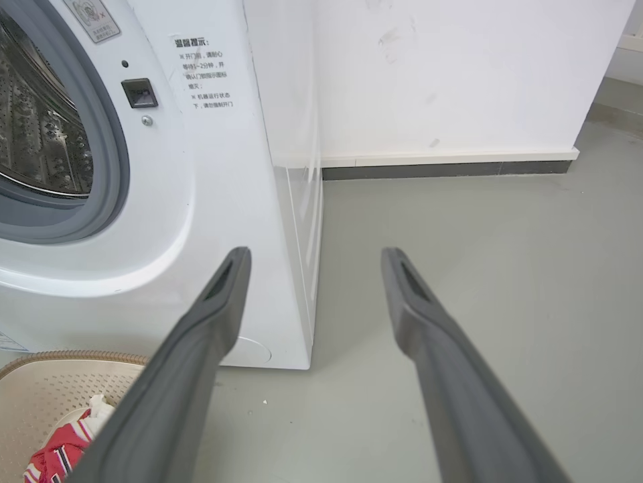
Give me the range from the camera to the spot at <390, 154>. Tell me briefly. 36.3 in.
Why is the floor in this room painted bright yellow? The floor isn't bright yellow; it is a plain grey colour.
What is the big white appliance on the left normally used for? Washing clothes
What depth would a depth sensor at the camera report for the sticker near <203, 70>? Tell me briefly. 8.7 in, roughly.
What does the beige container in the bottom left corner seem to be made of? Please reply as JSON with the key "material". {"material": "plastic"}
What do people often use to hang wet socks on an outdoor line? Clothespins
Which has more distance from the camera: the washing machine near <204, 221> or the spot at <96, 310>? Tell me briefly. The spot at <96, 310>.
how far is it the sticker near <203, 70> to the spot at <390, 154>
Tell me briefly. 30.0 in
